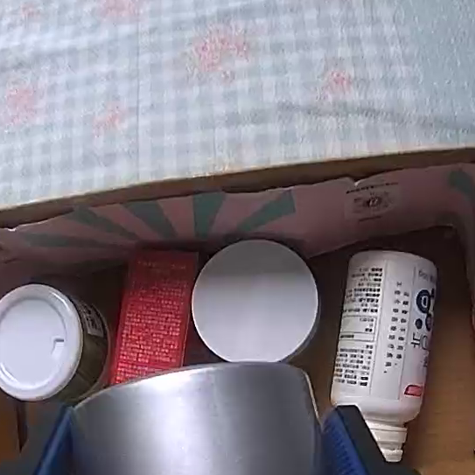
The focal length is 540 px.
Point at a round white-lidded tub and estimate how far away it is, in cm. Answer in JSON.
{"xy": [253, 300], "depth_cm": 28.0}
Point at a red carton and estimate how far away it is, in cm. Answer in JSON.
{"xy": [154, 314], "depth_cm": 29.5}
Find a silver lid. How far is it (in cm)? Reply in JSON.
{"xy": [206, 471], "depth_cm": 8.8}
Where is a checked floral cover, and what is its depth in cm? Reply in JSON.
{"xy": [284, 16], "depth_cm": 34.9}
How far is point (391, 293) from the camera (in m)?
0.252
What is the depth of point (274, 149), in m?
0.334
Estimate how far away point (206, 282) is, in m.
0.289
